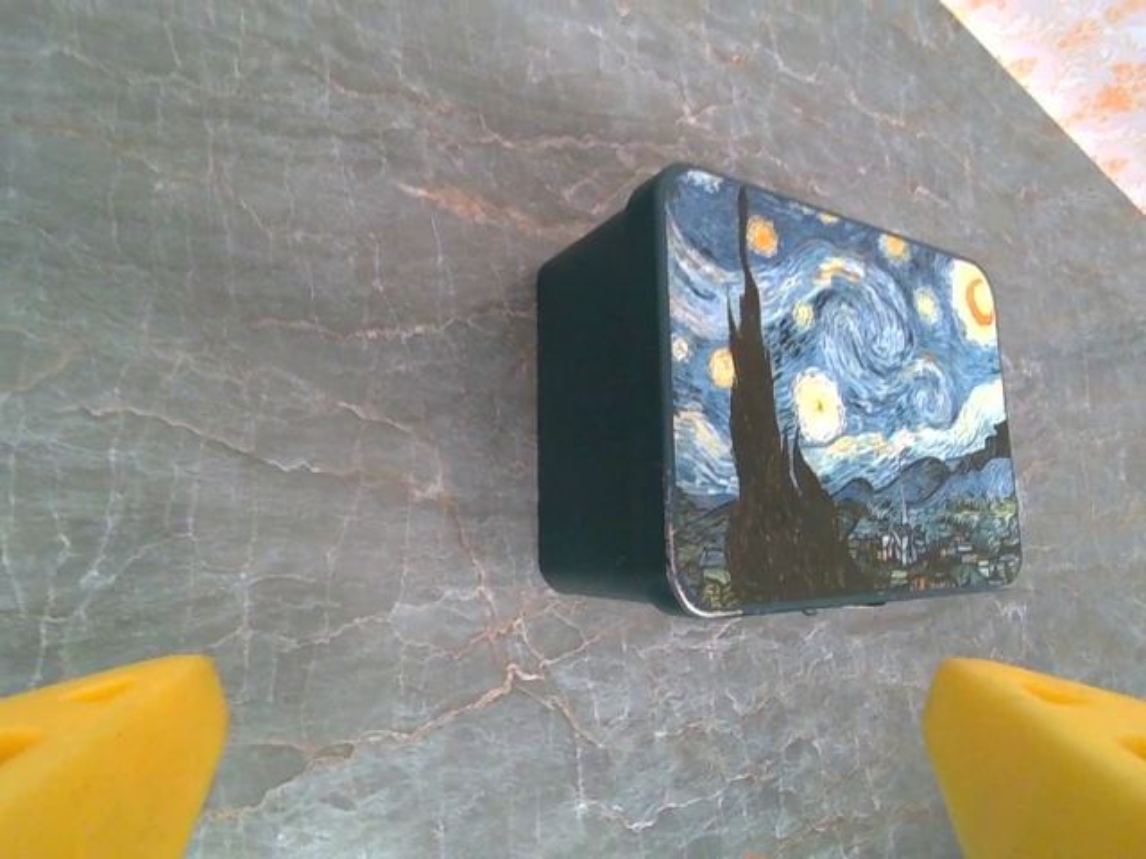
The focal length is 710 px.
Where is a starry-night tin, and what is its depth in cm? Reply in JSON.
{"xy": [774, 433], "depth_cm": 20.5}
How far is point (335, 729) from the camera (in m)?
0.202
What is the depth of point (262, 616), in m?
0.197
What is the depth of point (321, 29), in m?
0.231
